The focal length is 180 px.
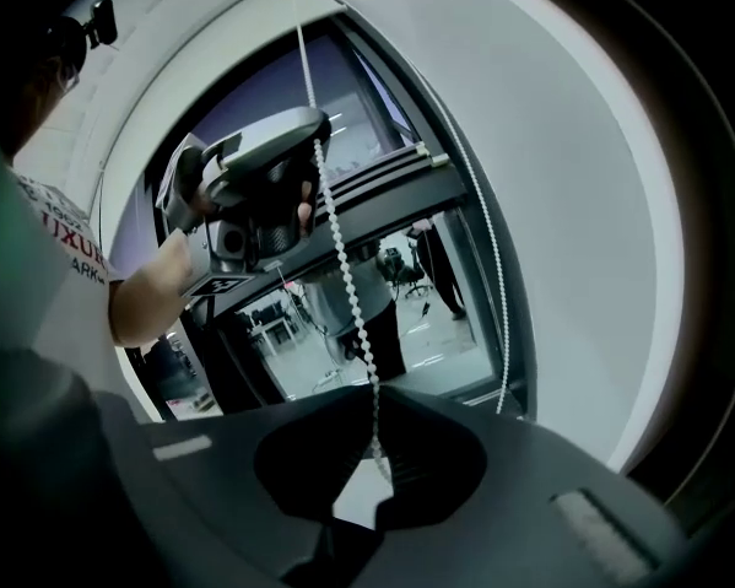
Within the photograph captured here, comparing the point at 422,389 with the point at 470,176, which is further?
the point at 422,389

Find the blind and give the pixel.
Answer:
(582, 184)

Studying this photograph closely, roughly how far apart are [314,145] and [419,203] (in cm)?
27.6

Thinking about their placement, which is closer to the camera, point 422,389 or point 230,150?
point 230,150

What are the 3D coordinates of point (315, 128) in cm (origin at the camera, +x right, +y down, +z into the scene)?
(-3.7, -11.3, 10.1)

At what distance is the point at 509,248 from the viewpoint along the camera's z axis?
28.3cm

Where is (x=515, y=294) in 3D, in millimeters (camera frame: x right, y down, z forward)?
(295, -1, 306)

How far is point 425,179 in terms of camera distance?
32.5 cm

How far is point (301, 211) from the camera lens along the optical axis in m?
0.150

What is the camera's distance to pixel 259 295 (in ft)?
1.481

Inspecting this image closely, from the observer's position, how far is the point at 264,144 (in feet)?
0.322

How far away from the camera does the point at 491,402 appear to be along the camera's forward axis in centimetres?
44.4

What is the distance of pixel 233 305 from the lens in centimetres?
45.1

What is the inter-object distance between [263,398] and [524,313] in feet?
2.825

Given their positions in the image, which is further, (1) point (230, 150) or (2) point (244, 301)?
(2) point (244, 301)

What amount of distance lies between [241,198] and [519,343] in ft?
1.759

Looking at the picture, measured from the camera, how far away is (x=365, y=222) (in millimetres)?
361

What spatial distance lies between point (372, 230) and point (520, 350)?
43.3cm
